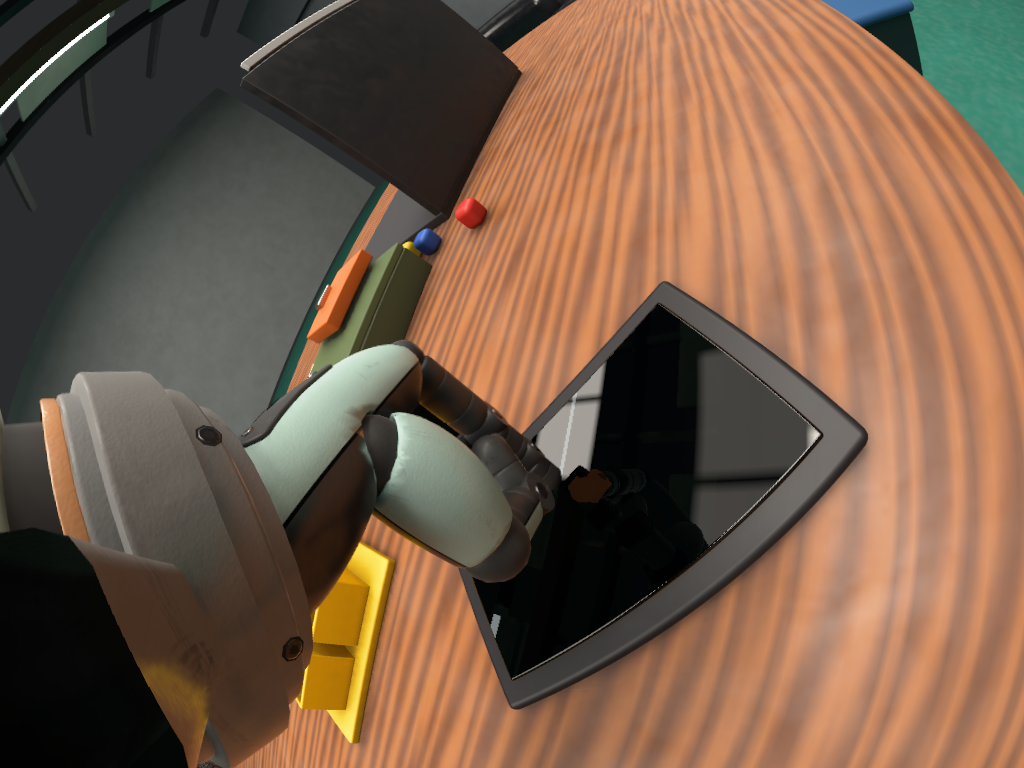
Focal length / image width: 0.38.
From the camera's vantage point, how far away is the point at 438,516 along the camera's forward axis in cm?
7.6

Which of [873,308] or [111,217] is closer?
[873,308]

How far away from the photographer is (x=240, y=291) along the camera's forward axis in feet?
19.07

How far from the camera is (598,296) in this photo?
213mm

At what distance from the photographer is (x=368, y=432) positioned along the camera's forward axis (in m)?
0.07

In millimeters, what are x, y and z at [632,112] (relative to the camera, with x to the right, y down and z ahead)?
(104, -234, 270)

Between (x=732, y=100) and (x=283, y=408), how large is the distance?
31.0cm

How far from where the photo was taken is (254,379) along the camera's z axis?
593.3cm

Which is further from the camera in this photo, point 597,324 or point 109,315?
point 109,315

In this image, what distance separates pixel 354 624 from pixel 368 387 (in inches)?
9.21

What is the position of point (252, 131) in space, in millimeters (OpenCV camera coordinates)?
(-5517, -5368, 5802)

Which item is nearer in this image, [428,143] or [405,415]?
[405,415]

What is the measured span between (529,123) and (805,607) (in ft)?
1.75

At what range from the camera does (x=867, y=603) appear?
7.1cm

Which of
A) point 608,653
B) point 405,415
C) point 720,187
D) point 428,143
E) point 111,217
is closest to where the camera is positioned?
point 405,415

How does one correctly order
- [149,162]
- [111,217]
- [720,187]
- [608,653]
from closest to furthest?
1. [608,653]
2. [720,187]
3. [111,217]
4. [149,162]

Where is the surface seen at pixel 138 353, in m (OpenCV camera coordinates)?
(-6.208, -0.507, 4.386)

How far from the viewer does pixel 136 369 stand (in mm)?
4349

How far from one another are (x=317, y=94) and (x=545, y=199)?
12.05 inches

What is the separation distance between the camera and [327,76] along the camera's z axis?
329 mm

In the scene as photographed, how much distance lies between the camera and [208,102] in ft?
16.29

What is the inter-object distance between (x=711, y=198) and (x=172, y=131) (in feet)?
31.21

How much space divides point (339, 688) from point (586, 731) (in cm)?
19.7
